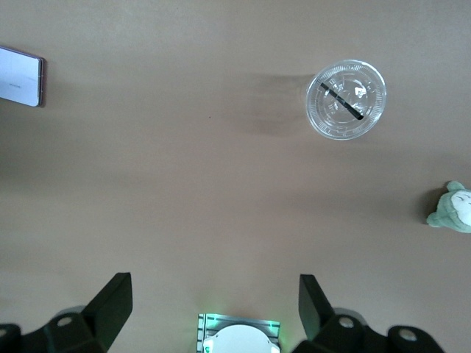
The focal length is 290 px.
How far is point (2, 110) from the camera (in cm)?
52.4
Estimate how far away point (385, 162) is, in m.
0.52
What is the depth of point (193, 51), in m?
0.47
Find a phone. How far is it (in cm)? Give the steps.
Location: (22, 69)
Opposite edges: (20, 102), (22, 52)
Size in pixels = sqrt((22 - 20)**2 + (102 - 52)**2) = 50 px
Physical size ~ 8.5 cm
Distance from the camera = focal length * physical size / size in pixels = 290 * 8.5 / 50 = 49.3 cm
